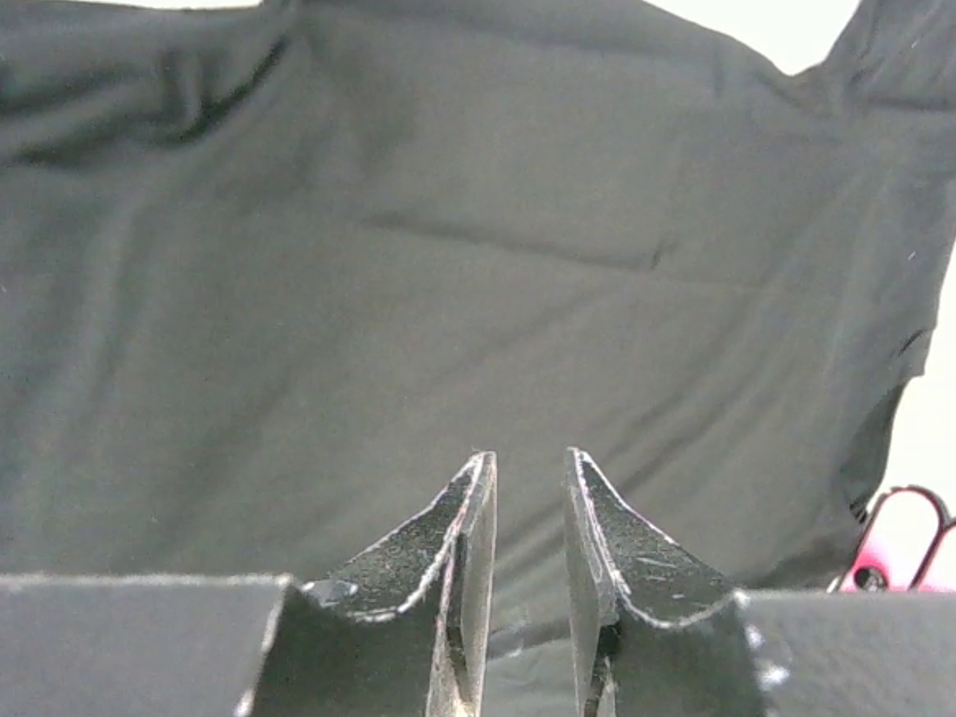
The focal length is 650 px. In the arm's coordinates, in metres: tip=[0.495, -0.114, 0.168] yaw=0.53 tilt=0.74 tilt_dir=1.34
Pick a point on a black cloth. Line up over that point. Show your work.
Black cloth: at (336, 242)
Where the gripper would land: (338, 321)
Error right in the picture ≈ 0.003 m
Error up in the picture ≈ 0.032 m
Picture right, in the arm's axes = (cos(yaw), sin(yaw)) = (cos(0.53), sin(0.53)) = (0.863, 0.506)
Picture up, in the arm's axes = (-sin(yaw), cos(yaw)) = (-0.506, 0.863)
Move = error right * picture right + error up * picture up = 0.003 * (0.863, 0.506) + 0.032 * (-0.506, 0.863) = (-0.014, 0.029) m
Target = tip + move = (0.495, -0.114) + (-0.014, 0.029) = (0.481, -0.085) m
Distance to move = sqrt((-0.014)^2 + 0.029^2) = 0.032 m
Lined up before moving (within 0.02 m)? 0.032 >= 0.02, so no
